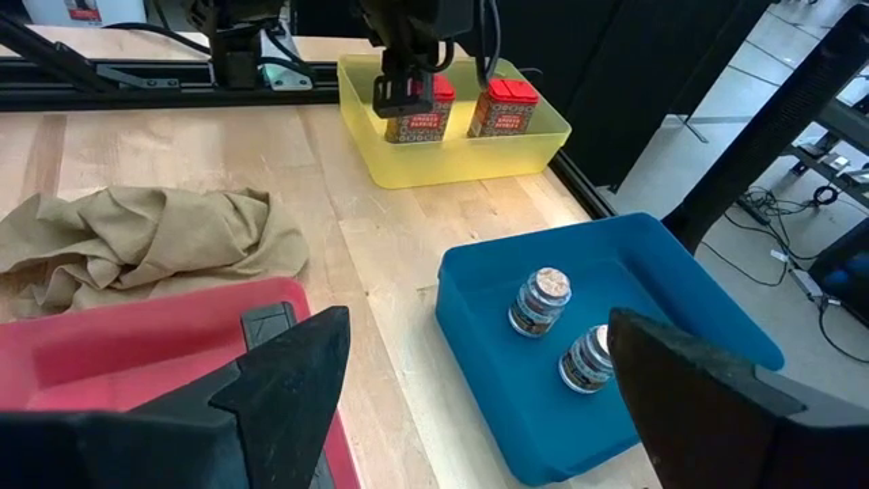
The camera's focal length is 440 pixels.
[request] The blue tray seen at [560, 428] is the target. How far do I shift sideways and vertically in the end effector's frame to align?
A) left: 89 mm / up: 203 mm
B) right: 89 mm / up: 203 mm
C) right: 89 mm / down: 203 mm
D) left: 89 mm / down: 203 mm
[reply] C
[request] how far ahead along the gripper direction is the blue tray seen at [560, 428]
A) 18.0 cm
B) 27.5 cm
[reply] A
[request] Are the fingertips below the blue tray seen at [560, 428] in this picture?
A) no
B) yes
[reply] A
